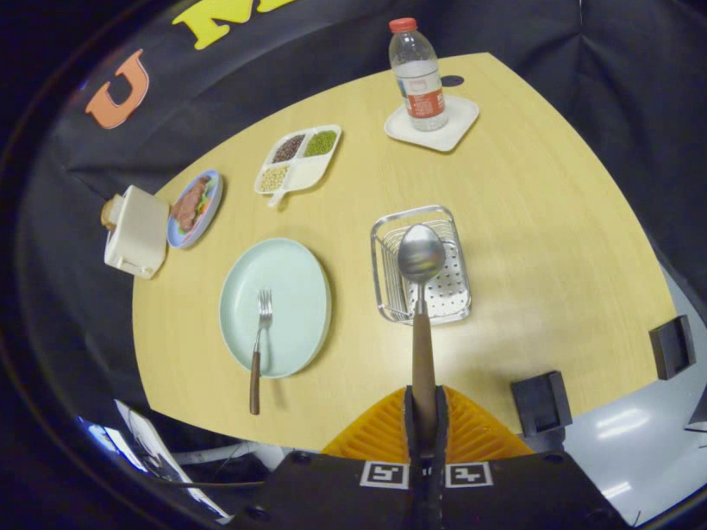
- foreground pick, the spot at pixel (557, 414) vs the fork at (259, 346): the spot at pixel (557, 414)
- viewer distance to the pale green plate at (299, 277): 373 mm
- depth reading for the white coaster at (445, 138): 359 mm
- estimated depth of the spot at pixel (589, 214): 239 mm
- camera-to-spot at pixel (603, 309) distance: 203 mm
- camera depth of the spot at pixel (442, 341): 276 mm
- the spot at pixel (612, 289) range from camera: 204 mm
